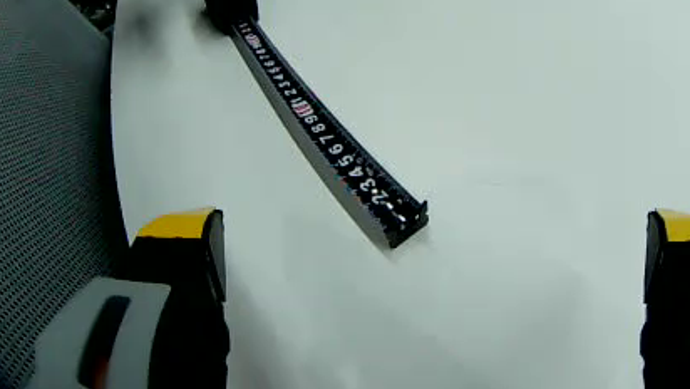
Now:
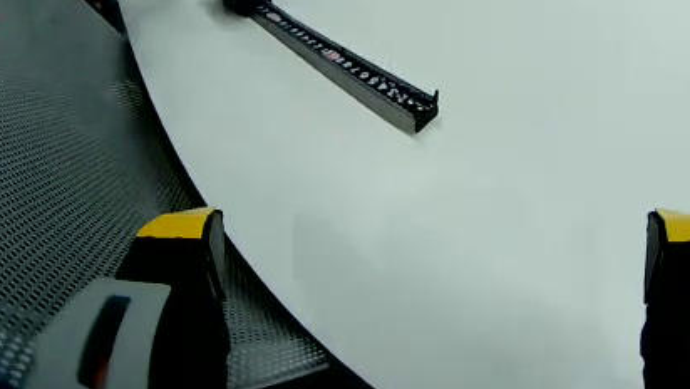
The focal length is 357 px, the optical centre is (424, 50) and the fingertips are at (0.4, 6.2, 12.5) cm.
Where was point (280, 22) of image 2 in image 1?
[258, 49]
